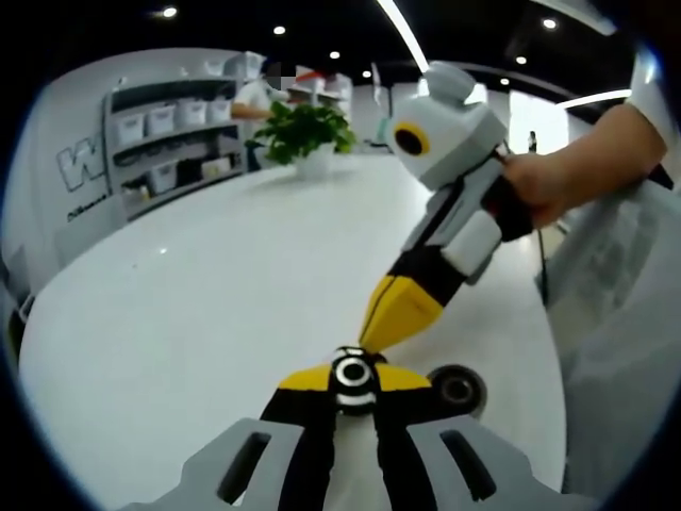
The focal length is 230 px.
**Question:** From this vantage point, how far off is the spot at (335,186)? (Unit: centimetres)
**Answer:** 63 cm

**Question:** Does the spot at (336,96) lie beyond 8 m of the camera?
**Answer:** no

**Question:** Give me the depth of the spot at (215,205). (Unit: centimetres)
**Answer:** 56 cm

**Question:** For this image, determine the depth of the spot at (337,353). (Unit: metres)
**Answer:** 0.13 m

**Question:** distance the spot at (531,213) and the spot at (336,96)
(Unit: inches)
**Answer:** 171 in

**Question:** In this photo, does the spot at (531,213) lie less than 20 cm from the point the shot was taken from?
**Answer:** yes

